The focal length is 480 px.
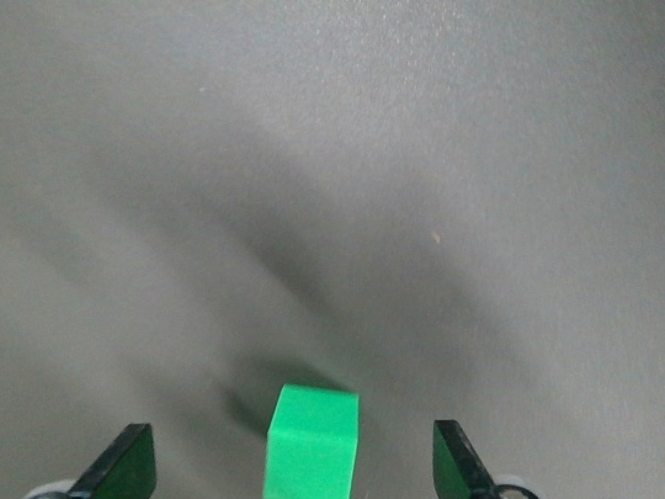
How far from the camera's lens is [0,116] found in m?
0.191

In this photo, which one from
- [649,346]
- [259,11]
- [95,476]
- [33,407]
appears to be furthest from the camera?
[33,407]

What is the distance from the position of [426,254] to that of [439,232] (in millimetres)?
10

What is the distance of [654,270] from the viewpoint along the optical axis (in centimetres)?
19.0

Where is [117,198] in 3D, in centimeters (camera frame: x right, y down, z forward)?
(-8.9, -2.1, 19.7)

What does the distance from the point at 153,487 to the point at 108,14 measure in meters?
0.169

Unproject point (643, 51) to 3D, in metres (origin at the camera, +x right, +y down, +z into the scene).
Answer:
(0.110, -0.070, 0.172)

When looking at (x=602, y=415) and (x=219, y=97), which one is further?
(x=602, y=415)

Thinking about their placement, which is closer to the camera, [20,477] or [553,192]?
[553,192]

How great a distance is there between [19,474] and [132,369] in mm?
93

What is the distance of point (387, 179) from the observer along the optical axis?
0.617 ft

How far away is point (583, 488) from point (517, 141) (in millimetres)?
162

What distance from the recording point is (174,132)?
0.619ft

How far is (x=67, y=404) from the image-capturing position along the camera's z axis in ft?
0.728

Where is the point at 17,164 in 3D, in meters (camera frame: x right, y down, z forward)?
(-0.130, -0.035, 0.196)

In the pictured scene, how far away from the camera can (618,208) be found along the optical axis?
0.608ft

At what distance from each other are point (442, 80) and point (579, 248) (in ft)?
0.278

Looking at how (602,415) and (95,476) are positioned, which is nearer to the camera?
(95,476)

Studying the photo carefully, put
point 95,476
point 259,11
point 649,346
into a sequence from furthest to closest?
1. point 649,346
2. point 259,11
3. point 95,476

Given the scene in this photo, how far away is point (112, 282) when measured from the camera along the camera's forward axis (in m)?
0.206

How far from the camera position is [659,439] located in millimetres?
207

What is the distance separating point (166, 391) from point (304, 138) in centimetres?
13.1

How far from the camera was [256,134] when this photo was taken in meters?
0.187
